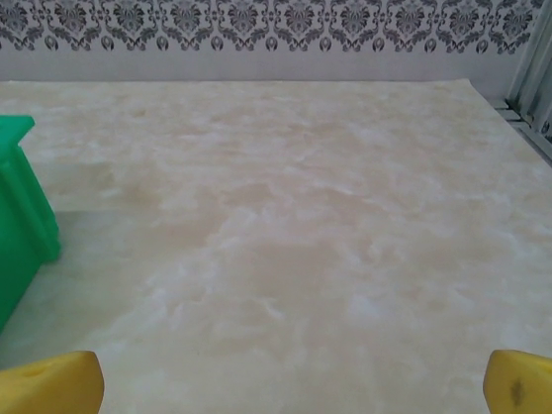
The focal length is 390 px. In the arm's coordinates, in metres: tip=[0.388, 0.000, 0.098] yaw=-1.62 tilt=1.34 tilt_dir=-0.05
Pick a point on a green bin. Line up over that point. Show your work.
Green bin: pixel (17, 227)
Spot straight below the gripper: below the picture
Offset right in the picture ≈ -0.145 m
Offset up in the picture ≈ 0.107 m
Picture right, in the arm's axes = (cos(yaw), sin(yaw)) = (cos(-1.62), sin(-1.62)) = (-0.049, -0.999)
Picture up, in the arm's axes = (-sin(yaw), cos(yaw)) = (0.999, -0.049)
Move = offset right × picture right + offset up × picture up = -0.145 × (-0.049, -0.999) + 0.107 × (0.999, -0.049) = (0.114, 0.140) m
New position = tip + move = (0.388, 0.000) + (0.114, 0.140) = (0.502, 0.140) m
Length of the move = √(0.114² + 0.140²) = 0.181 m
Lined up to begin with (within 0.02 m)? 0.181 ≥ 0.02, so no
